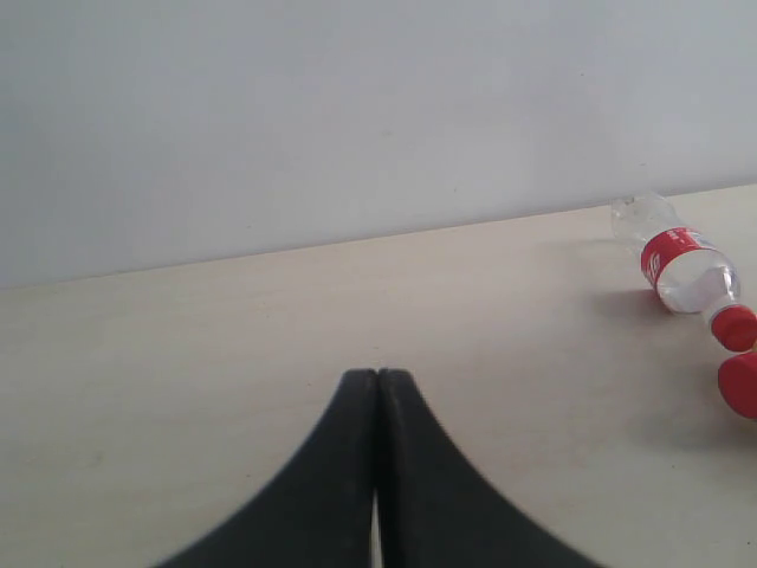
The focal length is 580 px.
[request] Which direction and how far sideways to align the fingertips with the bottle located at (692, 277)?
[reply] It comes to 25.5 cm right.
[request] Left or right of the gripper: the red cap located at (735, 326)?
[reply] For the red cap located at (735, 326), it's right.
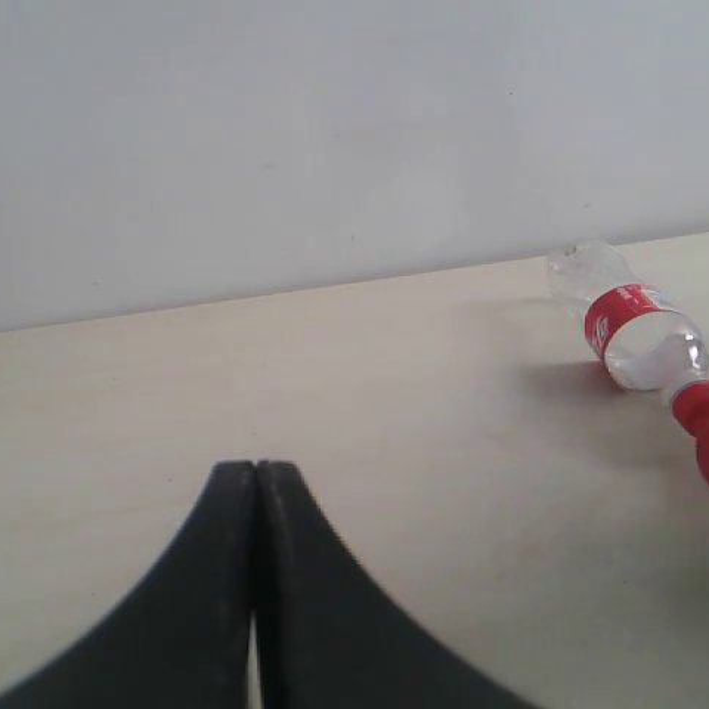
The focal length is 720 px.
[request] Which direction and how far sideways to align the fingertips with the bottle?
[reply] It comes to 25.6 cm right.
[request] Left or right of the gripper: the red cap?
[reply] For the red cap, it's right.
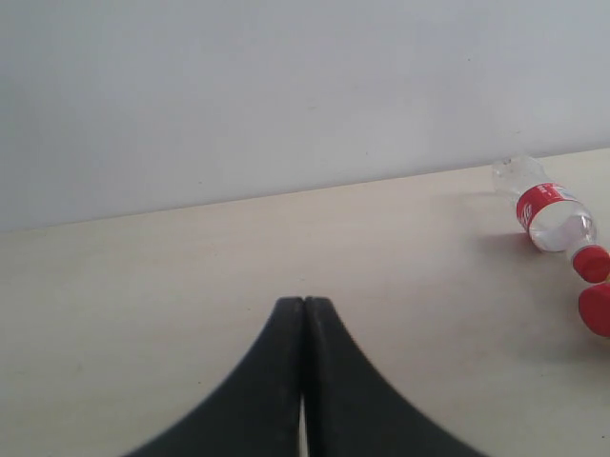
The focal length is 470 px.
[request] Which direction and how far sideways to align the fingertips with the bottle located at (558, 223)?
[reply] It comes to 25.5 cm right.
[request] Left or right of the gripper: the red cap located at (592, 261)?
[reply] For the red cap located at (592, 261), it's right.
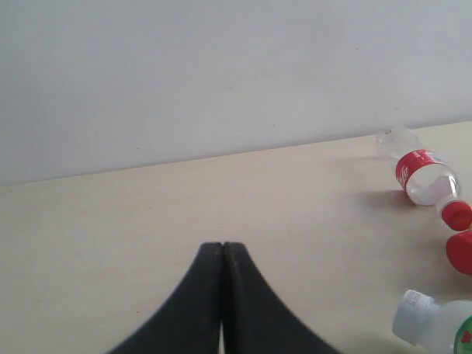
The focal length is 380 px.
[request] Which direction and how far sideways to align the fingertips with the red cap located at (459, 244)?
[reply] It comes to 23.0 cm right.
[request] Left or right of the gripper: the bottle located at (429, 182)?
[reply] For the bottle located at (429, 182), it's right.
